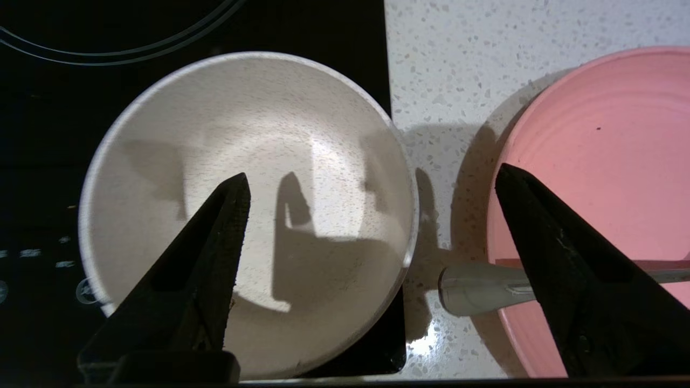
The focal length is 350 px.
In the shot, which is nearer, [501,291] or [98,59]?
[501,291]

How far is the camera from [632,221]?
0.576 feet

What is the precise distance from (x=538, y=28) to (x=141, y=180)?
0.223 m

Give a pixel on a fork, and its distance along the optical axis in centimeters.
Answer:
[480,285], 13.6 centimeters

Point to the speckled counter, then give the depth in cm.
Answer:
(475, 59), 19.6 cm

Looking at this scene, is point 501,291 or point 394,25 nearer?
point 501,291

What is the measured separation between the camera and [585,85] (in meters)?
0.174

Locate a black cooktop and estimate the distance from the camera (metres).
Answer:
[48, 108], 0.179 metres

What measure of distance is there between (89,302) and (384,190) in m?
0.145

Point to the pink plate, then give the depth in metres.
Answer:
(604,140), 0.183 metres

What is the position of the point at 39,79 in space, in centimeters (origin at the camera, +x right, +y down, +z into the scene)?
(-15.9, -6.2, 18.2)

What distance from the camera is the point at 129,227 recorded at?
141 millimetres

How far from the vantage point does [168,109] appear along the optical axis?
0.144m

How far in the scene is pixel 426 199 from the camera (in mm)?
180

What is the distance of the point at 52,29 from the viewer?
188mm

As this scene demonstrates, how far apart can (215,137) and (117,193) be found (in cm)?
4.8

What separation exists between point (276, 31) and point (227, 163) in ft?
0.256

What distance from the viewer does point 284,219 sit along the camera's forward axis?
171mm

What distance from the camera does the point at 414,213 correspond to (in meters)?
0.130

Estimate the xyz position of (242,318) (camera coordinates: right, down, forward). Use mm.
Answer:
(-45, 53, 156)

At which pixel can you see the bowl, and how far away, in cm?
[262,194], 17.3 cm
